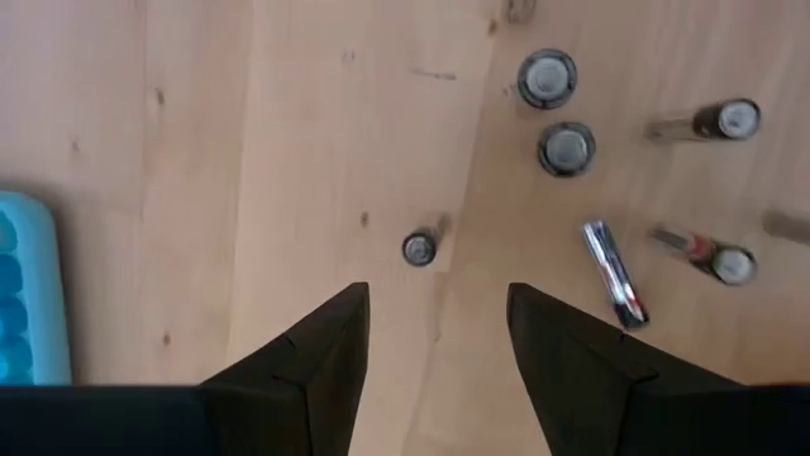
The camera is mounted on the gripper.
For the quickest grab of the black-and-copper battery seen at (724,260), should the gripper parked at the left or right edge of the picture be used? right
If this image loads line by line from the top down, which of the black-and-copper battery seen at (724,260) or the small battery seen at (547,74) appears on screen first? the small battery
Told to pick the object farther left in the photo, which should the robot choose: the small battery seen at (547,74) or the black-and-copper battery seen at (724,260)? the small battery
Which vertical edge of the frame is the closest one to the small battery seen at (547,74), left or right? right
